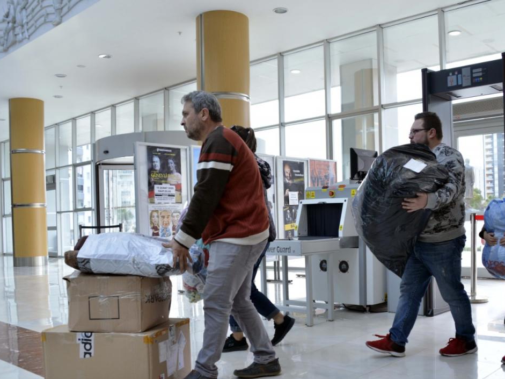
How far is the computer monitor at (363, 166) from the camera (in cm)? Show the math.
Edge pixels: (360, 148), (360, 181)
Physical span ~ 29.0 cm
Apparent span = 181 - 148 = 33 px
Focal length ~ 540 px
Depth = focal length * physical span / apparent span = 540 * 29.0 / 33 = 474.5 cm
